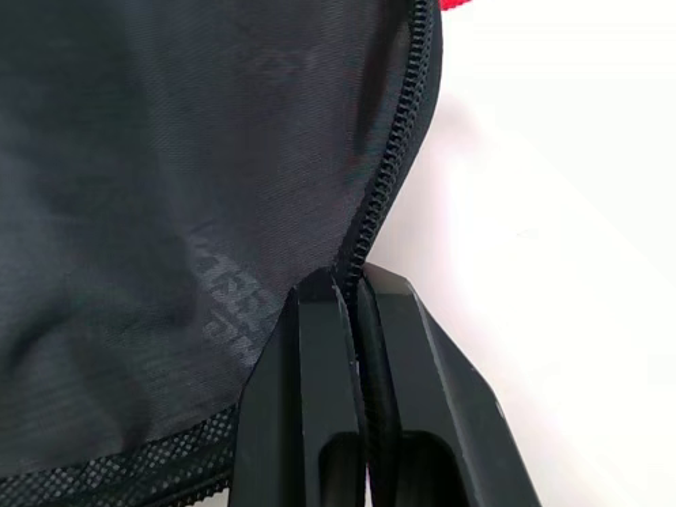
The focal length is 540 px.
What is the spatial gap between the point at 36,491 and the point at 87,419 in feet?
0.045

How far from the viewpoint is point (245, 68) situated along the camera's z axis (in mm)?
125

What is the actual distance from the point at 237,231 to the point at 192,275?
13 millimetres

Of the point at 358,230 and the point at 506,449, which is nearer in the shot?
the point at 506,449

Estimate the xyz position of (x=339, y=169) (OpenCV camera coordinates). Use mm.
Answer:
(0, -18, 112)

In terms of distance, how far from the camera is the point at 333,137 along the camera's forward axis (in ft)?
0.376

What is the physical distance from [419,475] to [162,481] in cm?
5.0

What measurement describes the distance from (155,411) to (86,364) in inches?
0.64

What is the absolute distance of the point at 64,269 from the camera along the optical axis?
0.106 m

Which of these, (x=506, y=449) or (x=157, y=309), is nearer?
(x=506, y=449)

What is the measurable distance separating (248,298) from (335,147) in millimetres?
37

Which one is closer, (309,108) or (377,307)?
(377,307)

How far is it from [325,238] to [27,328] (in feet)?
0.201

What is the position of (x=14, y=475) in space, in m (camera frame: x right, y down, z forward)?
(-0.056, 0.039, 0.089)

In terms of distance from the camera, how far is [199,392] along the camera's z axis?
0.101 metres

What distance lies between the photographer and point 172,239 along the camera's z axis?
111mm

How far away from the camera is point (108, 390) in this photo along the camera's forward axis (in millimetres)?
98

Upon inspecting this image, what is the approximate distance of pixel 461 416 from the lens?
66 mm

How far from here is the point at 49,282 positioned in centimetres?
10.4

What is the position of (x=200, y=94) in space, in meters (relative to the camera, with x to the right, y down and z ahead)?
(-0.032, -0.038, 0.123)

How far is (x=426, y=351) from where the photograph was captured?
7.1cm
